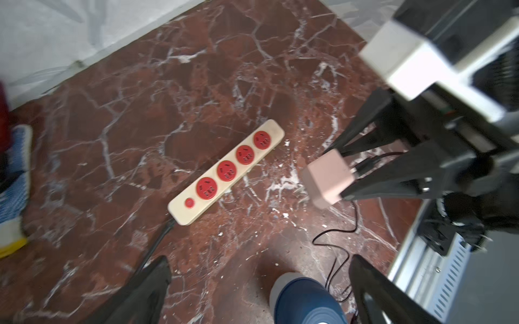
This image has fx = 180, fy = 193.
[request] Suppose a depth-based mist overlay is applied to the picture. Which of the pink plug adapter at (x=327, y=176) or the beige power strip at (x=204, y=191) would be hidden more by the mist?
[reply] the beige power strip
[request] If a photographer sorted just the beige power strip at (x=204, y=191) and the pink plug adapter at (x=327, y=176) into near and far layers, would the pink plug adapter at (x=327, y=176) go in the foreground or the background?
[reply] the foreground
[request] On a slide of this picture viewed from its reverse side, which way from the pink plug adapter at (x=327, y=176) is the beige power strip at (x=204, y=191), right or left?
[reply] right
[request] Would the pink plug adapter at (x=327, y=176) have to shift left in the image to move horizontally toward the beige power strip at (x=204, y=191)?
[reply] yes
